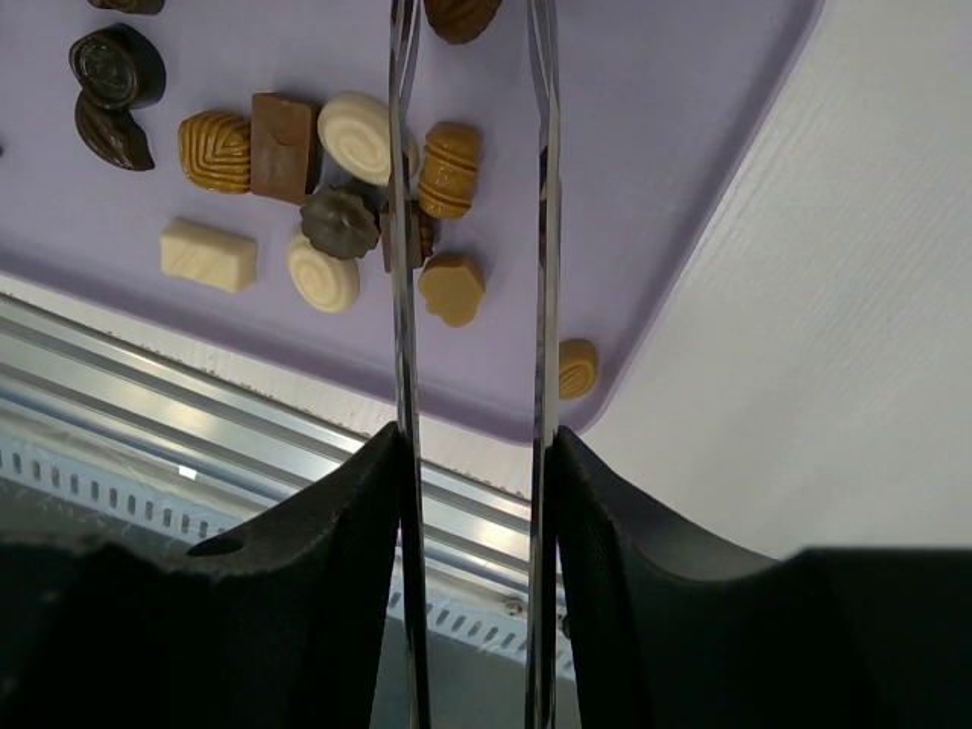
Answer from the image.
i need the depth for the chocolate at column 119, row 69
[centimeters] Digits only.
20.5
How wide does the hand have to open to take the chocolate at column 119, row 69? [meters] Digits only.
0.028
